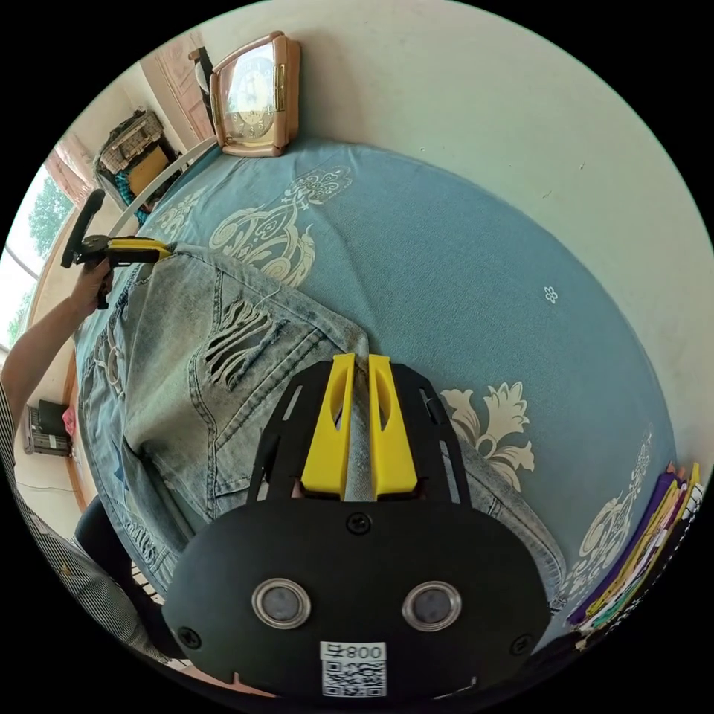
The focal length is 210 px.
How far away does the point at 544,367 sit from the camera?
0.485ft

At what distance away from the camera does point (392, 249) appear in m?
0.19

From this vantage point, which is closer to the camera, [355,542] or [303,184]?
[355,542]

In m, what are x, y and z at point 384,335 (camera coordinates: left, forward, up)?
(-0.020, 0.170, 0.023)

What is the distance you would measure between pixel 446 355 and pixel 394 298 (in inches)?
2.60

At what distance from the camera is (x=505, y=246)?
6.97 inches

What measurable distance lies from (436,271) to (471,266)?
0.128 ft

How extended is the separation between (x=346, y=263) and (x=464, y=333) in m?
0.13

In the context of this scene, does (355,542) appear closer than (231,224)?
Yes

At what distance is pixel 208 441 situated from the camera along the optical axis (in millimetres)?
168

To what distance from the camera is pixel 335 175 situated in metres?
0.23

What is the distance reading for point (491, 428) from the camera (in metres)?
0.14

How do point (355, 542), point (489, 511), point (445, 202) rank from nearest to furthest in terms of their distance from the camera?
point (355, 542) < point (489, 511) < point (445, 202)

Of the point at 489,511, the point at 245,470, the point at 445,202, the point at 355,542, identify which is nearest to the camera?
the point at 355,542

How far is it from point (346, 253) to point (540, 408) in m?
0.23

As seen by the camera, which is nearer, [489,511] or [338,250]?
[489,511]

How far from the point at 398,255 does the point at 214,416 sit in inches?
9.38

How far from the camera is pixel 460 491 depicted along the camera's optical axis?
5.7 cm

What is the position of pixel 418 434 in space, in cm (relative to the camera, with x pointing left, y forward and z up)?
(-2.2, 7.4, -2.7)

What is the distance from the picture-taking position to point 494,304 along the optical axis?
0.544 ft

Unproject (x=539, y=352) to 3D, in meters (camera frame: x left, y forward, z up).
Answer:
(-0.167, 0.151, 0.009)

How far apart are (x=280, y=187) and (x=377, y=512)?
0.39m

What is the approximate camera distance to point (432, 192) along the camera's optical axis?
204 mm
